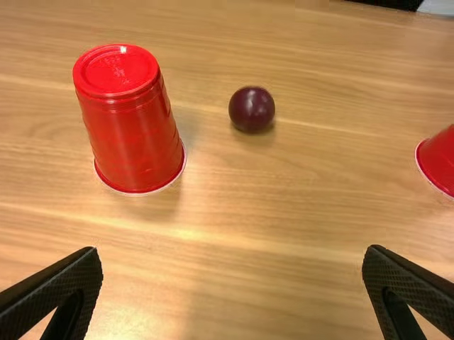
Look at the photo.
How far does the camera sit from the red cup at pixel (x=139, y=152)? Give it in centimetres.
23.6 cm
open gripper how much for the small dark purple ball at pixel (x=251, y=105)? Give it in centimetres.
5.2 cm
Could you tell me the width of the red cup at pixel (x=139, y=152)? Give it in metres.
0.069 m
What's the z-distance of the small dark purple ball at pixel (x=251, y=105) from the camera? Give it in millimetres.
303 mm
